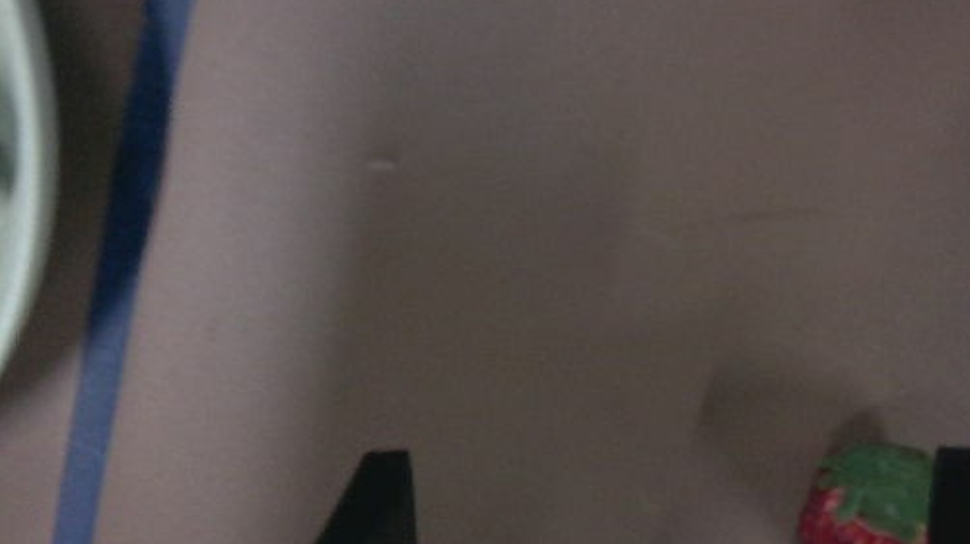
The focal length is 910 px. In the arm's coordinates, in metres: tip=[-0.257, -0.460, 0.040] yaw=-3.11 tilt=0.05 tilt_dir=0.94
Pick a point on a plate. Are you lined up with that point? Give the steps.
Plate: at (8, 63)
Going straight down, the gripper lands at: (667, 396)
Gap right in the image ≈ -0.123 m
Gap up in the image ≈ 0.074 m
Image right, in the arm's axes = (cos(yaw), sin(yaw)) = (cos(-3.11), sin(-3.11)) = (-1.000, -0.032)
Image up, in the arm's axes = (-sin(yaw), cos(yaw)) = (0.032, -1.000)
Move = gap right × image right + gap up × image up = -0.123 × (-1.000, -0.032) + 0.074 × (0.032, -1.000) = (0.125, -0.070) m
Target = tip + move = (-0.257, -0.460) + (0.125, -0.070) = (-0.132, -0.530) m
Distance to move = √(0.125² + (-0.070)²) = 0.143 m
Lined up (within 0.02 m)? 0.143 ≥ 0.02, so no
